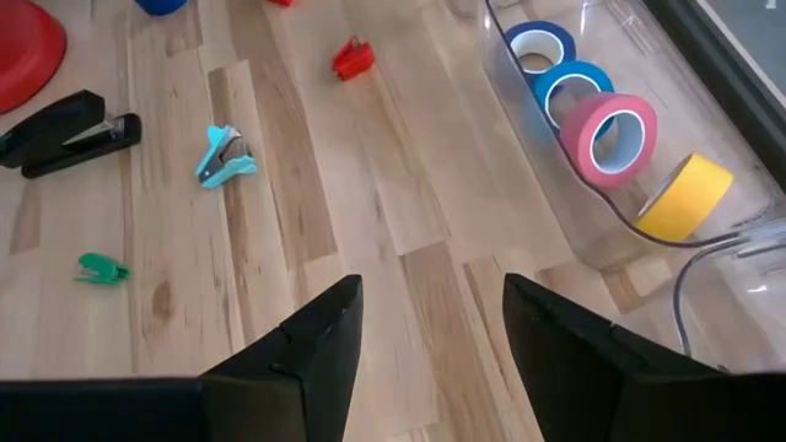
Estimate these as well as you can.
Q1. Relative to the blue tape roll near (580, 69), is the black stapler near (69, 134) on the left or the right in the image?
A1. left

Q2. Considering only up and down in the image, which one takes the gripper toward the blue tape roll near (580, 69)?
A2. up

